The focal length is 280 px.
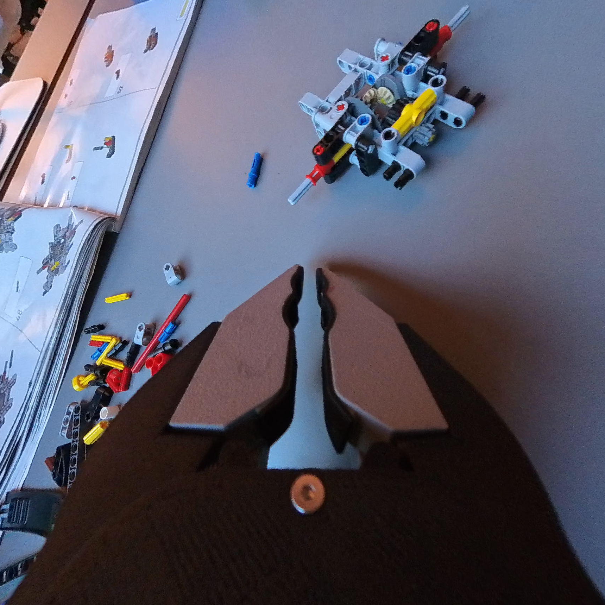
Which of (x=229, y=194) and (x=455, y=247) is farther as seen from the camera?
(x=229, y=194)

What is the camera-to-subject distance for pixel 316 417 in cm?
14.2

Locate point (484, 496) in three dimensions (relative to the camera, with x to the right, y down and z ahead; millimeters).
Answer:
(34, 36, 53)

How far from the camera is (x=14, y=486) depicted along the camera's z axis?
221 mm

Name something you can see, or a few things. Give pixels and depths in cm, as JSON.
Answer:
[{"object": "brick assembly", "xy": [386, 104], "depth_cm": 14.5}]

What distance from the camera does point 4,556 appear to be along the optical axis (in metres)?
0.210

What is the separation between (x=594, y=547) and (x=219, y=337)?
5.58 inches

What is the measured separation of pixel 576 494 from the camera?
9.7 cm

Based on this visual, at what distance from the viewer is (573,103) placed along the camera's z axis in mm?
121

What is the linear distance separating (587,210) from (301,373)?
5.68 inches

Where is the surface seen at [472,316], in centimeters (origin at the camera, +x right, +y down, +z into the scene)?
(7.4, 0.6, 12.2)

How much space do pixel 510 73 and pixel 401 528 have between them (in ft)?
0.644

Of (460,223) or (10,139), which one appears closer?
(460,223)

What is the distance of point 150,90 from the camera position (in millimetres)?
264

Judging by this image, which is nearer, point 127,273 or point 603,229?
point 603,229

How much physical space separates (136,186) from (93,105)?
0.474 ft

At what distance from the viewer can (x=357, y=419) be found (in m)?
0.068

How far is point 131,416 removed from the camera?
2.70 inches
